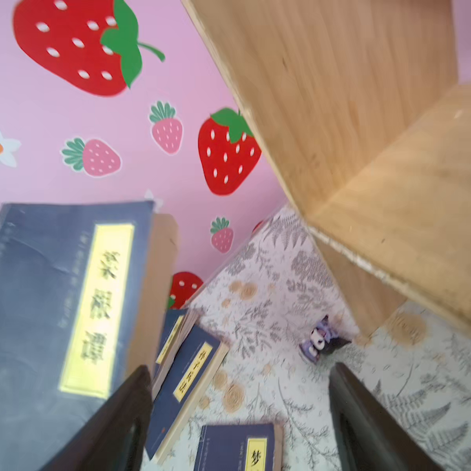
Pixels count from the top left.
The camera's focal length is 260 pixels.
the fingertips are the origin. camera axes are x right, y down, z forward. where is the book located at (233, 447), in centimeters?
(-0.9, 21.8, 25.3)
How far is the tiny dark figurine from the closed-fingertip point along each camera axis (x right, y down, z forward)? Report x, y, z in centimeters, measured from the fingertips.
(11.3, 8.8, 25.8)
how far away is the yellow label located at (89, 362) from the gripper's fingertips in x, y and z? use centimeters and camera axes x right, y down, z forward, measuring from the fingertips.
(-8.3, 1.8, 5.2)
